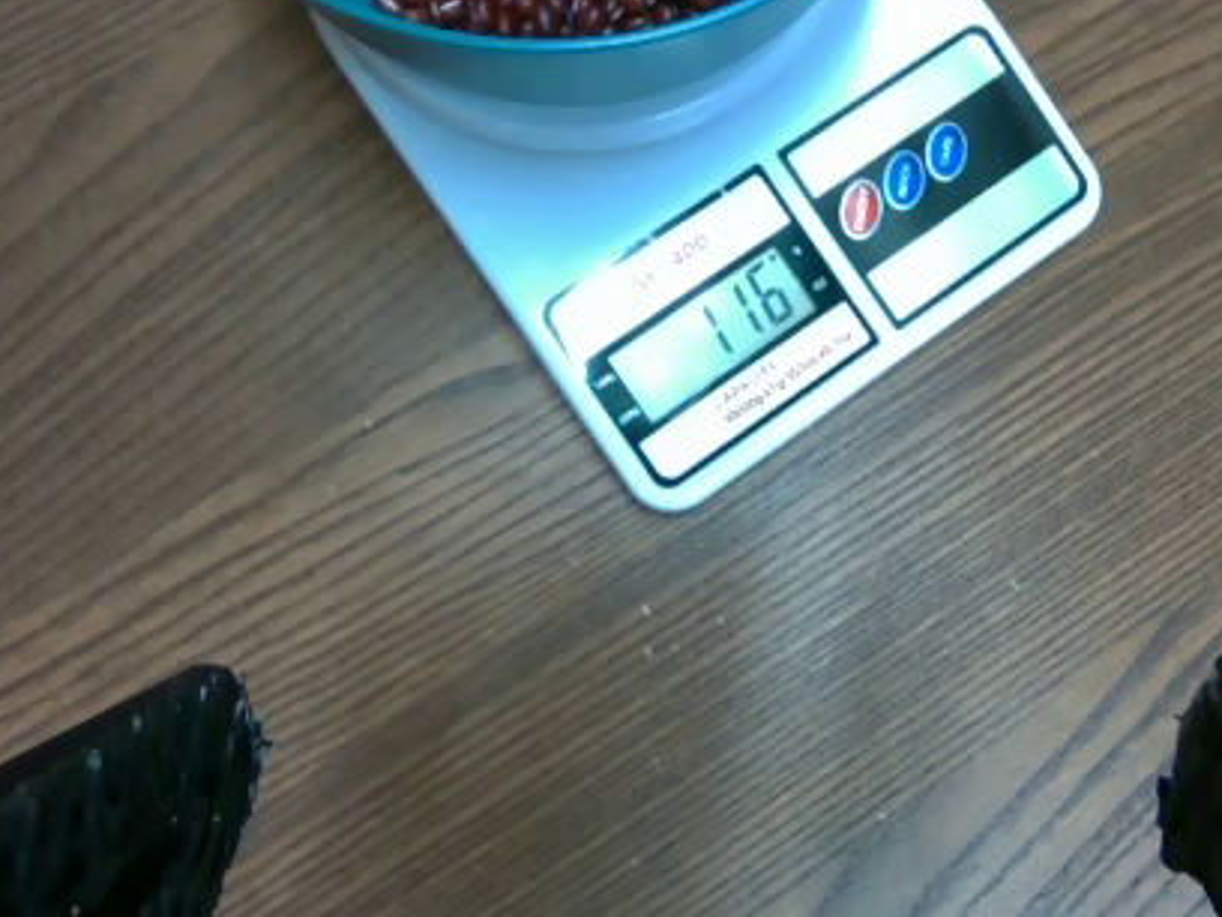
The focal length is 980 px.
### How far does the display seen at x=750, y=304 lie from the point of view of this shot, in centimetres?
Approximately 25 centimetres.

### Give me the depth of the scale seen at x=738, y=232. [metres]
Approximately 0.25 metres.

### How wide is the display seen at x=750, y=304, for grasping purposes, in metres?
0.02 metres wide.

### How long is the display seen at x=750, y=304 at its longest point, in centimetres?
close to 5 centimetres

